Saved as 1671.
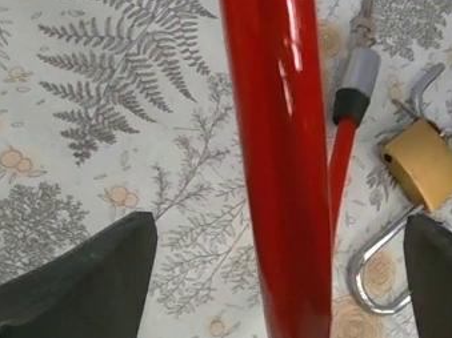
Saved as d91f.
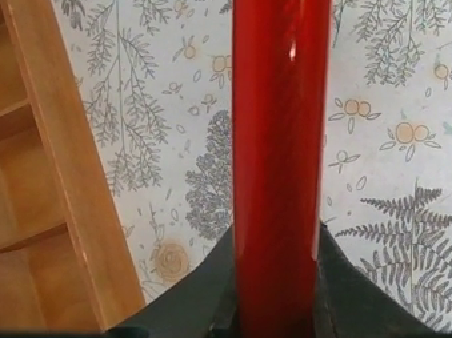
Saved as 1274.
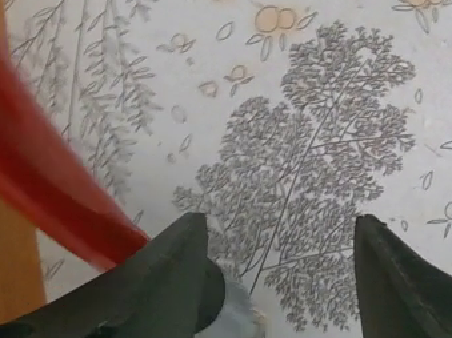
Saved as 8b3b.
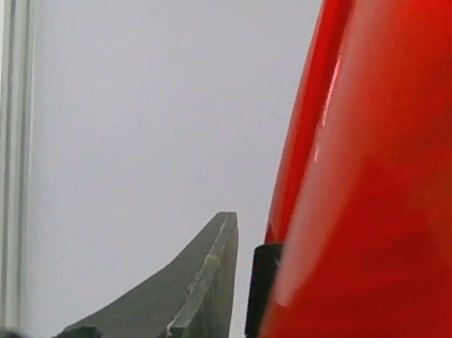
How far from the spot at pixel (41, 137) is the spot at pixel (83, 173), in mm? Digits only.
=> 84
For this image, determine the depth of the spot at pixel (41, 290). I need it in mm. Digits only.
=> 900
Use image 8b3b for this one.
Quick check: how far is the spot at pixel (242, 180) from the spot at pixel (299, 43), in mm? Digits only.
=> 197
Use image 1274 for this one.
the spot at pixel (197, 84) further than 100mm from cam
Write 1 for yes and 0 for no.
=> 1
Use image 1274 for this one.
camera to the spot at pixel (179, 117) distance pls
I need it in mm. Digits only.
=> 237
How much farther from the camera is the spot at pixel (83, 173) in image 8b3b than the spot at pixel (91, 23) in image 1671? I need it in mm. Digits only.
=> 492
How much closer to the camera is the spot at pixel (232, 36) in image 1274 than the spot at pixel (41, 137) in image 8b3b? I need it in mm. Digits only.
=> 638
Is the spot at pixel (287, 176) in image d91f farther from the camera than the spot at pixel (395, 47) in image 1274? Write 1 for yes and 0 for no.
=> 0
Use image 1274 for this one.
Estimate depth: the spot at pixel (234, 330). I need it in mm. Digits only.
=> 228
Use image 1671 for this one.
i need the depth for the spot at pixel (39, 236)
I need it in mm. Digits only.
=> 315
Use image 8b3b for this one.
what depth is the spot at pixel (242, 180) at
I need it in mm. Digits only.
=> 777
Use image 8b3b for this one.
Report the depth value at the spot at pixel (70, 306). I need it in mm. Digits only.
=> 887
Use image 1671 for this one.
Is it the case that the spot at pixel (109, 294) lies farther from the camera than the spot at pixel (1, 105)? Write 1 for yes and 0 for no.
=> 0
